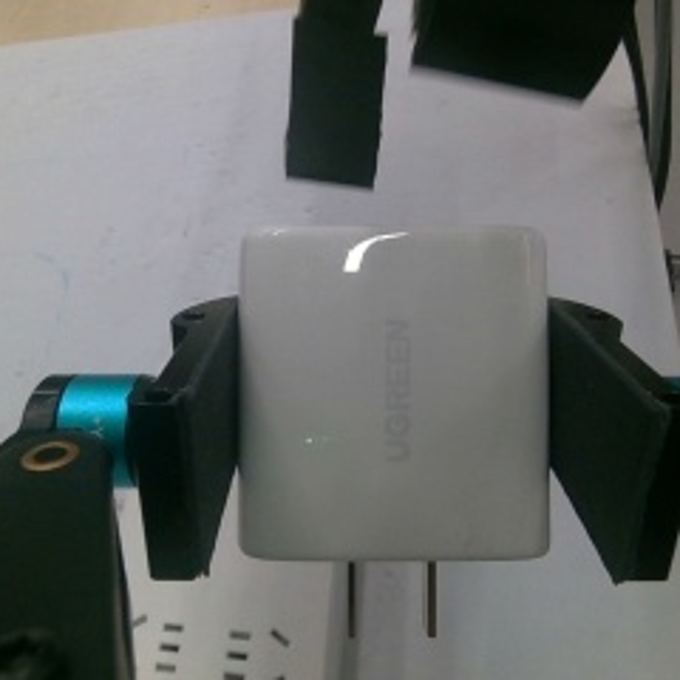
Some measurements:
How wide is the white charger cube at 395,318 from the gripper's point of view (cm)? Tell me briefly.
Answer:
It's about 5cm across.
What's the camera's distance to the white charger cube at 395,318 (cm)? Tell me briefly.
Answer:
I'd estimate 9cm.
